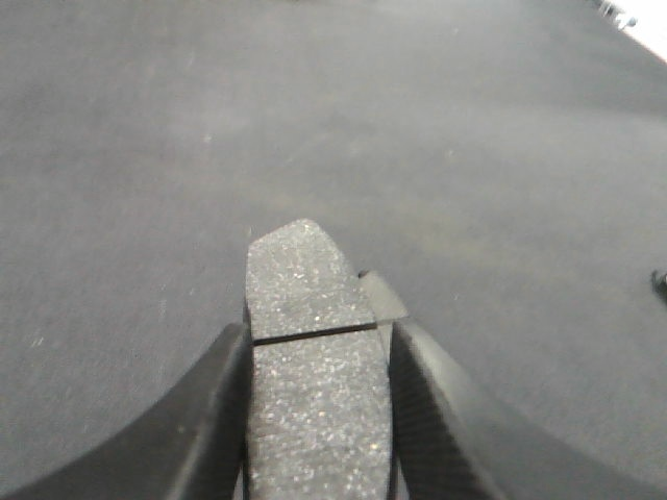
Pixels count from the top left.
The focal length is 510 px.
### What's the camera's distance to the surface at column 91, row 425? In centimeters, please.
29.8

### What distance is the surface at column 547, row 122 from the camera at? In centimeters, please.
70.9

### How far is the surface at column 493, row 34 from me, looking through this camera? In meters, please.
0.935

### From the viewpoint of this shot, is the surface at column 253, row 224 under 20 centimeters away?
No.

